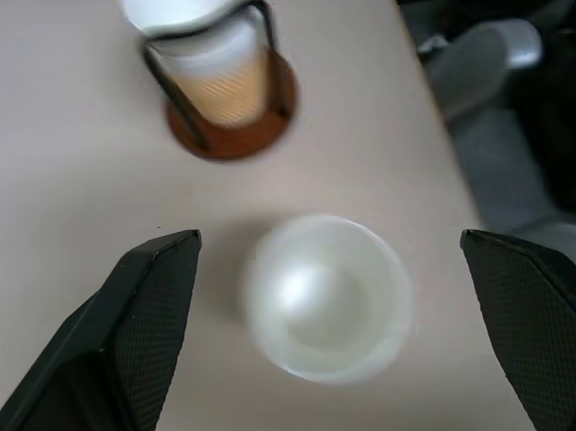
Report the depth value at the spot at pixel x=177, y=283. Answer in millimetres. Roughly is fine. 85 millimetres
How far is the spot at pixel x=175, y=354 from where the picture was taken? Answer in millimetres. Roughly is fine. 84 millimetres
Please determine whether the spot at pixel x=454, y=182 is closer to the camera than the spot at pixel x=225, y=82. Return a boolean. false
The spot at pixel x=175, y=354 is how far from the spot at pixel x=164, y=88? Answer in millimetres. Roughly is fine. 187 millimetres
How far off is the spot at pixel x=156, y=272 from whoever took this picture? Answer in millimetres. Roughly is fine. 74 millimetres
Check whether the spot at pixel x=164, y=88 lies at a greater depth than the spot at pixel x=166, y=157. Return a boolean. false
